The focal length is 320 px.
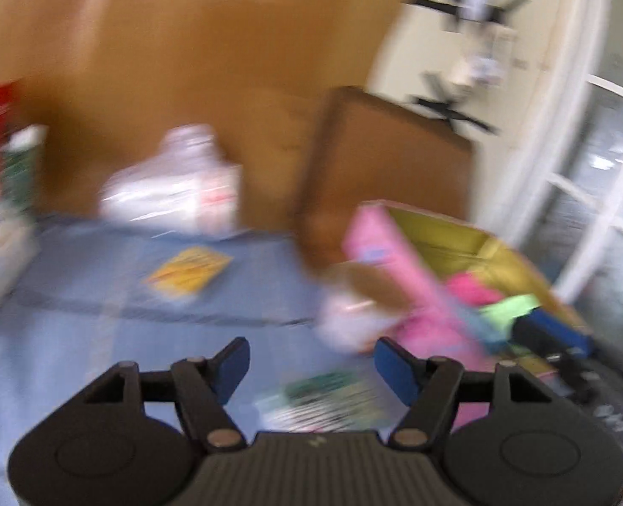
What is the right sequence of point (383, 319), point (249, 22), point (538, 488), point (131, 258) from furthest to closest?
point (249, 22) → point (131, 258) → point (383, 319) → point (538, 488)

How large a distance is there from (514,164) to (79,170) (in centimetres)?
85.0

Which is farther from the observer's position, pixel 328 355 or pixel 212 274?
pixel 212 274

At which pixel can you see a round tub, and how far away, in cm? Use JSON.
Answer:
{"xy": [352, 309], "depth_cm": 27.0}

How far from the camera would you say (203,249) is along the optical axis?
34.8 centimetres

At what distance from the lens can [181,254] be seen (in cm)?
32.4

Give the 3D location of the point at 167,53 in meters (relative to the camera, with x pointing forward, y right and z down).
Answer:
(0.323, -0.188, -0.265)

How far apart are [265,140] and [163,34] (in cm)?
22.3

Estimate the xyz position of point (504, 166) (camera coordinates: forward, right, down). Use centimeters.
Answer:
(61.2, 44.2, -20.6)

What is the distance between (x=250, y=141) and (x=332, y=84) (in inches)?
5.83

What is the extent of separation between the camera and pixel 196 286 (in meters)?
0.288

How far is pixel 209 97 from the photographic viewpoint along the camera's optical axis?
0.381m

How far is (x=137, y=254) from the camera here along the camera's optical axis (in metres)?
0.313

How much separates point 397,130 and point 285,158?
18.1cm

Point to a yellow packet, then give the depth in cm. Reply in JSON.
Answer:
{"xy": [186, 271], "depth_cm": 30.2}

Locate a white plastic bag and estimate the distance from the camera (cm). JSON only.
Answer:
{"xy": [174, 186], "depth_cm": 33.8}

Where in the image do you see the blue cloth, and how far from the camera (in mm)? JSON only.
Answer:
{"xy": [110, 318], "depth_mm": 230}

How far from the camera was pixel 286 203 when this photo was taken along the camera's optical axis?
1.571ft

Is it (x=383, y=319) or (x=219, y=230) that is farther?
(x=219, y=230)

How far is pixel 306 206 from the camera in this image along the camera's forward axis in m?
0.469

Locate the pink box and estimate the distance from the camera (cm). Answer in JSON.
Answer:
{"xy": [394, 267], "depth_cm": 34.4}

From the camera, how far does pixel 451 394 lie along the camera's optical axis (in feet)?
0.235
